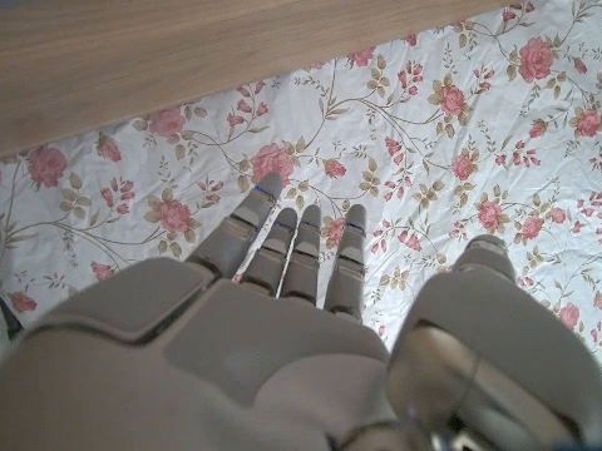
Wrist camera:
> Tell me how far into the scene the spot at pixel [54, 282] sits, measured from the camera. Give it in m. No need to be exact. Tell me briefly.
Somewhere near 0.51m.
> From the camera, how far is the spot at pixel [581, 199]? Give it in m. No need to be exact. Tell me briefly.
0.57m.
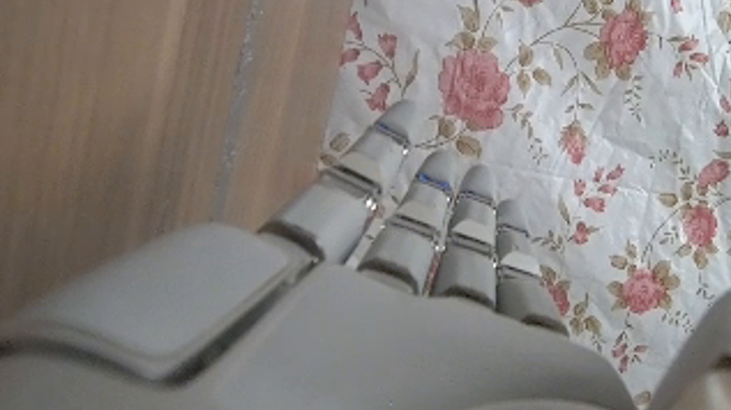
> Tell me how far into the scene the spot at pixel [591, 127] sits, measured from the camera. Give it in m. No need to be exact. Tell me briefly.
Somewhere near 0.54m.
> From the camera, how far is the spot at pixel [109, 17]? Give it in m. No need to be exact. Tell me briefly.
0.18m.
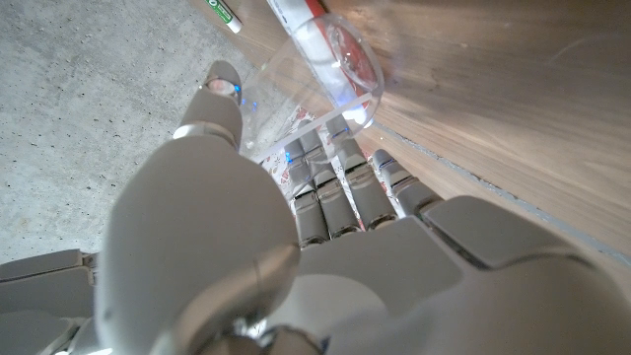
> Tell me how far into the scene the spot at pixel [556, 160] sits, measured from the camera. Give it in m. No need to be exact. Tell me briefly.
Somewhere near 0.11m.
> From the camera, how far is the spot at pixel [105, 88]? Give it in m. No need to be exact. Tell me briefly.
0.57m.
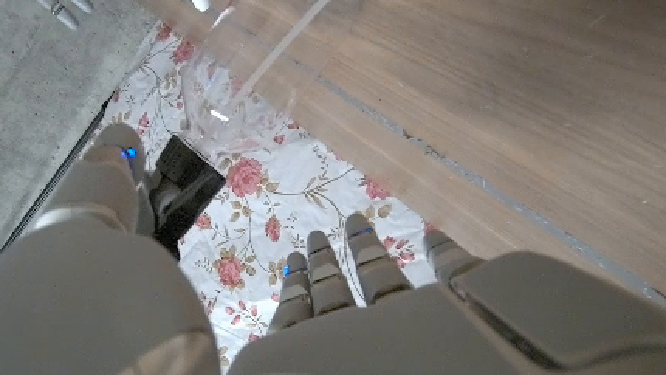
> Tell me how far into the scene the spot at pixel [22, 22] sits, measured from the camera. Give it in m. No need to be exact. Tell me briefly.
Somewhere near 0.69m.
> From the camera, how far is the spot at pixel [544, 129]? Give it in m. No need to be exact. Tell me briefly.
0.21m.
